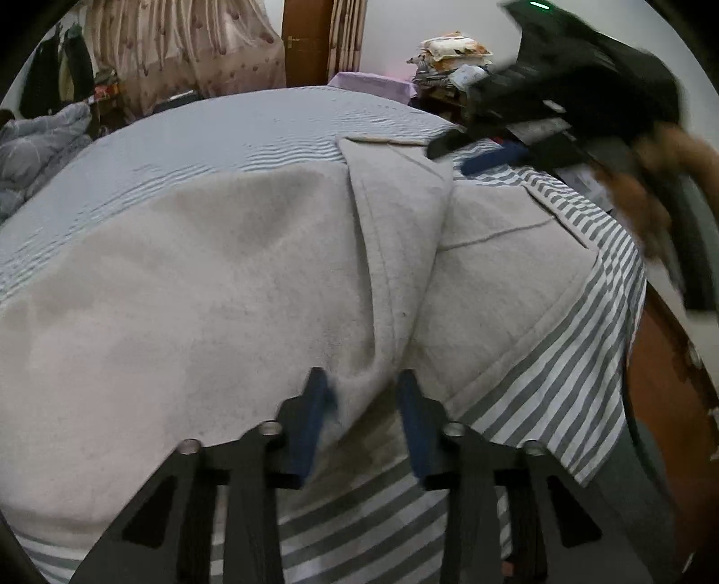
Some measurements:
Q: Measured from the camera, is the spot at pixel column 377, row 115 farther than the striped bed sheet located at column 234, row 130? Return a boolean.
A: True
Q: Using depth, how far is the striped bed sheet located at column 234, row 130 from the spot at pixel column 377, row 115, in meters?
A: ~0.347 m.
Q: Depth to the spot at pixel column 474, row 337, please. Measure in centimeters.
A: ~16.4 cm.
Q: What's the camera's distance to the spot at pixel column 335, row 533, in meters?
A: ~0.091 m.
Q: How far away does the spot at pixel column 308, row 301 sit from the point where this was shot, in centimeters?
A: ~15.6 cm.
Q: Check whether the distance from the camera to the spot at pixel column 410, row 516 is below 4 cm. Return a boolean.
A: False
